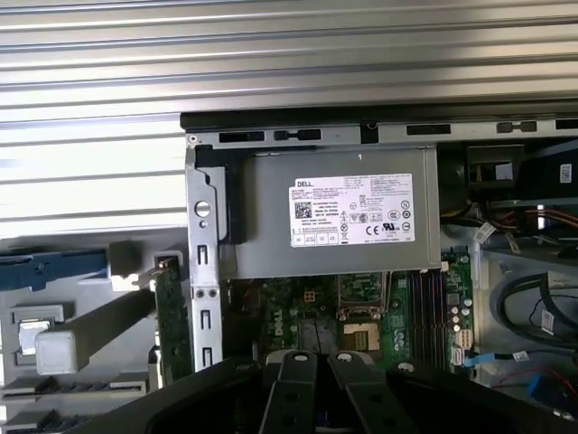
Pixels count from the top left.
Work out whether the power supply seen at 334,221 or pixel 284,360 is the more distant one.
The power supply seen at 334,221
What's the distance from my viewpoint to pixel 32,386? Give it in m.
0.355 m
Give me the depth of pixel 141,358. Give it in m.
0.371 m
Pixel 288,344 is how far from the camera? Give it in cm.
36.3 cm
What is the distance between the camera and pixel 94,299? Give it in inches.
14.6 in
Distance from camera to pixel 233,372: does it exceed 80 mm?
Yes
